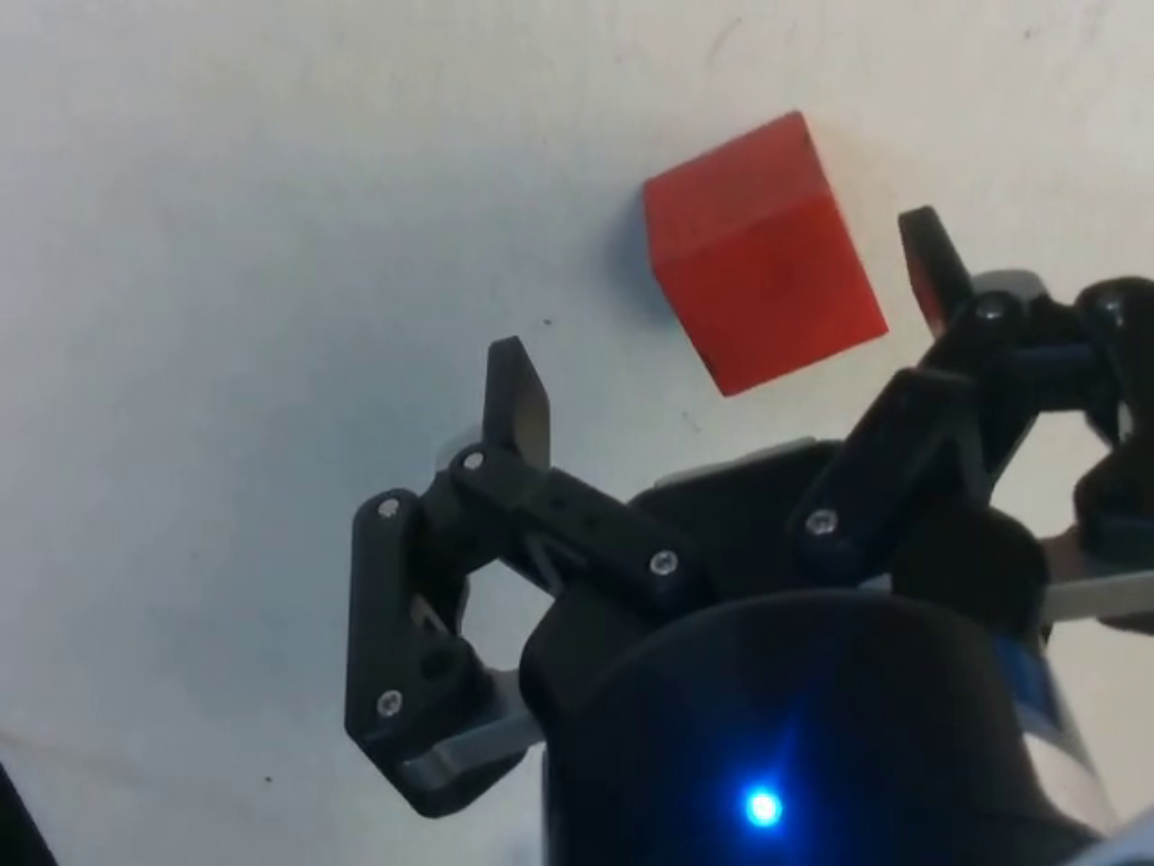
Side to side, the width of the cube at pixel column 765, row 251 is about 5 cm.
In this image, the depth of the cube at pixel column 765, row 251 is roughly 28 cm.
